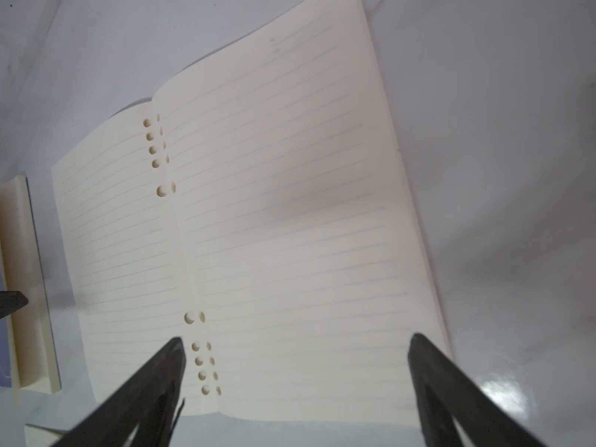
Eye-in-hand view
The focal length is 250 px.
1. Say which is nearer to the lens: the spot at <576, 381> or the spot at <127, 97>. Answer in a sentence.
Comparing the spot at <576, 381> with the spot at <127, 97>, the nearer to the camera is the spot at <576, 381>.
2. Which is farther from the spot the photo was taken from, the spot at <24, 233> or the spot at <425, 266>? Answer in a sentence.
Given the spot at <24, 233> and the spot at <425, 266>, the farther one from the lens is the spot at <24, 233>.
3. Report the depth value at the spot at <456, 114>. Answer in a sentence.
From where the picture was taken, the spot at <456, 114> is about 11.0 centimeters away.
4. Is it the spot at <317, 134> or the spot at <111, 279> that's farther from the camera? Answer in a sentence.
For the spot at <317, 134> versus the spot at <111, 279>, the deeper object is the spot at <111, 279>.
